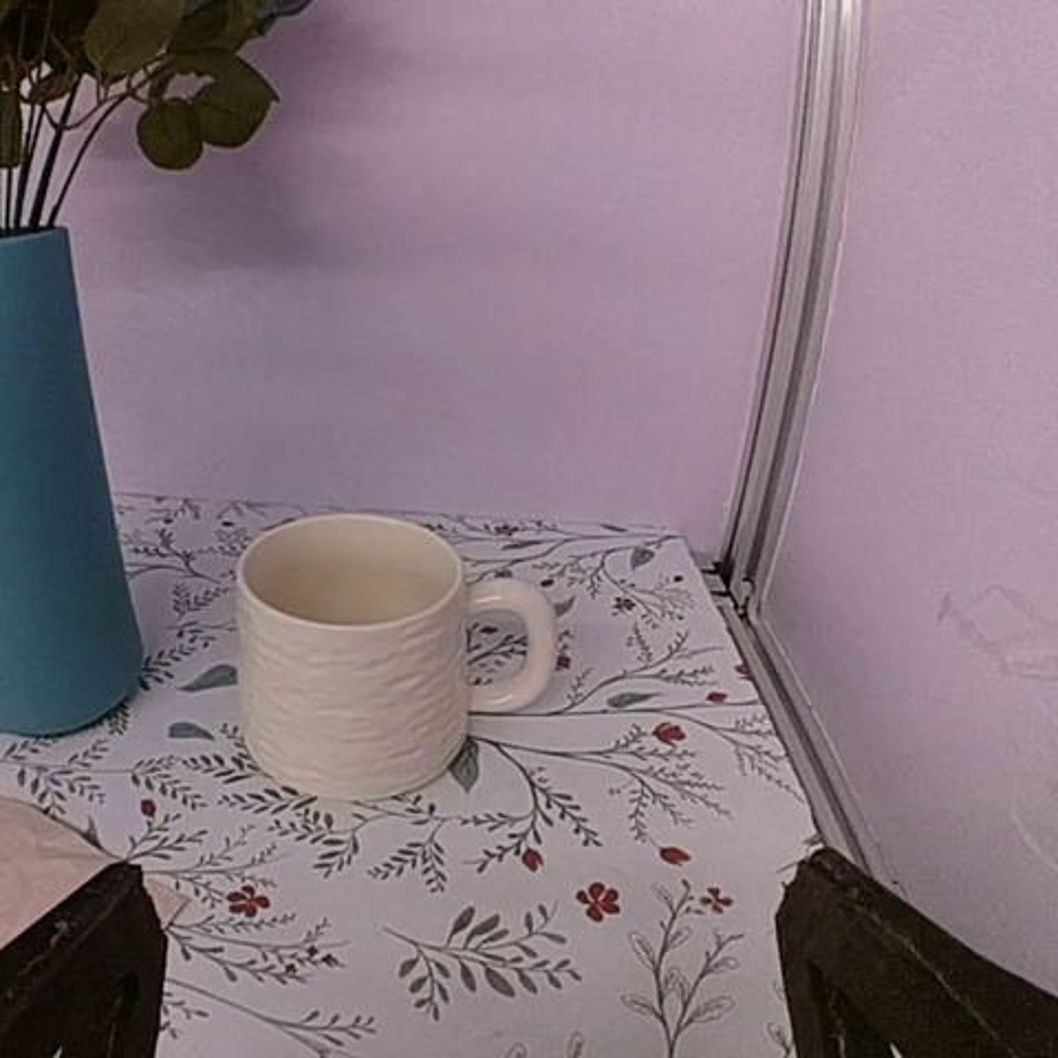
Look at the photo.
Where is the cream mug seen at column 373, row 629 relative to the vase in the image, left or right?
right
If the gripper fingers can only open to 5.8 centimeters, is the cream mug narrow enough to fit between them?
no
